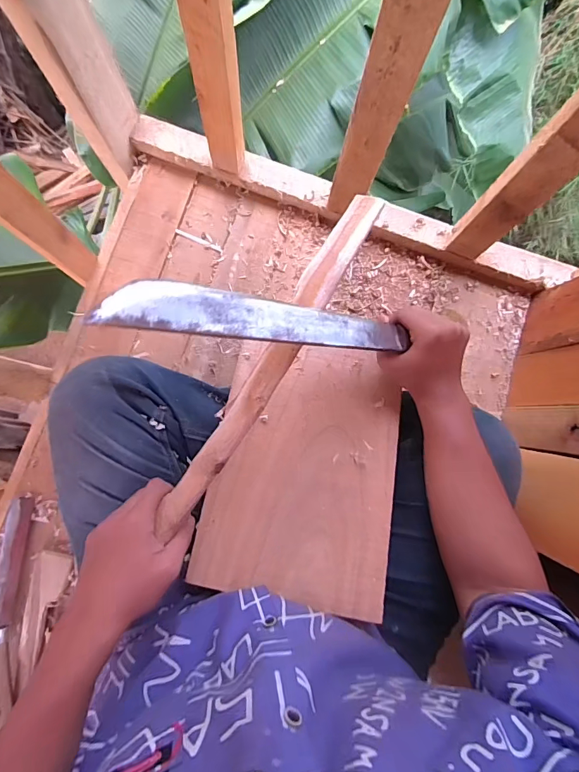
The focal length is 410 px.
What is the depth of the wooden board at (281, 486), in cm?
46.4
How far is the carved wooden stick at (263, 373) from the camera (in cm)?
40.5
